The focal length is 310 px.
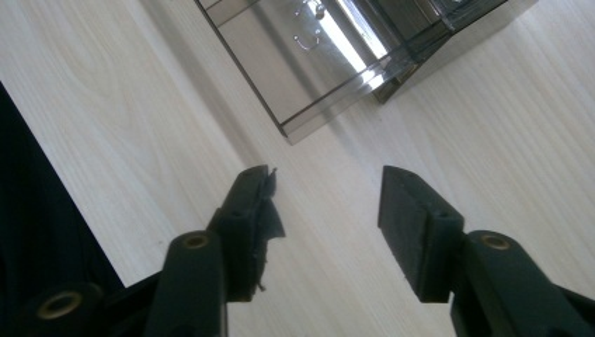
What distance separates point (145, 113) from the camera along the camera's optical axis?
233mm

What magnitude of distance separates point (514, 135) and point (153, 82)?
0.934 feet

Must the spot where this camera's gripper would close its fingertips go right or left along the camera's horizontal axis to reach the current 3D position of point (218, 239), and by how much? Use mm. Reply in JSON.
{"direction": "left", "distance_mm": 27}

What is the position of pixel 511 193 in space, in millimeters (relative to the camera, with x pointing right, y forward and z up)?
(167, 235, -19)

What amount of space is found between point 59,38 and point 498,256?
30.9 cm

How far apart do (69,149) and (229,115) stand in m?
0.123

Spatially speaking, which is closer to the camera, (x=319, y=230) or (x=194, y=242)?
(x=194, y=242)

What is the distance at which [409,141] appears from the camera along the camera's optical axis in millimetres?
236

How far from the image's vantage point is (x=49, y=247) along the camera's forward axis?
255 millimetres

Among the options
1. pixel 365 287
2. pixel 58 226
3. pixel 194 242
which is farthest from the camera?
pixel 58 226

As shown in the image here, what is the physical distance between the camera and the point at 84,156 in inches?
9.01

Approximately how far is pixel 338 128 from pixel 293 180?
0.053m

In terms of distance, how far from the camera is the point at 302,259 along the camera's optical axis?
227 mm

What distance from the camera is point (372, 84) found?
155mm

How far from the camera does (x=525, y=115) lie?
0.240m

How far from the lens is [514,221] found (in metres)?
0.234

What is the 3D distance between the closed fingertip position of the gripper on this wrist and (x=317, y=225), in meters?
0.123

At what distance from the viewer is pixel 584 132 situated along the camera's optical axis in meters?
0.240

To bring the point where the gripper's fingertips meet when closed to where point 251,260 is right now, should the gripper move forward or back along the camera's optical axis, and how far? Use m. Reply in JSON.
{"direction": "back", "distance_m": 0.039}

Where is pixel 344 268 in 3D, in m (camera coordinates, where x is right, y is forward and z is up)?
(0.035, 0.227, -0.075)

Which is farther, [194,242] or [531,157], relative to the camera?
[531,157]

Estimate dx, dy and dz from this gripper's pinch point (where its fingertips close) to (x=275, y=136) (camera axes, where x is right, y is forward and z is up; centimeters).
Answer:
(-2.5, 12.2, 3.1)

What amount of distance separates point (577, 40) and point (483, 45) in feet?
0.252

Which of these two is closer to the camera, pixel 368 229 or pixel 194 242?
pixel 194 242

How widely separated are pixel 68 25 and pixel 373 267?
301 millimetres

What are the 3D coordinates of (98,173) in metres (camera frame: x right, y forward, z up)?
(-0.149, 0.228, -0.004)

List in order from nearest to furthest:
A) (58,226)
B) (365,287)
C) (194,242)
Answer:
1. (194,242)
2. (365,287)
3. (58,226)
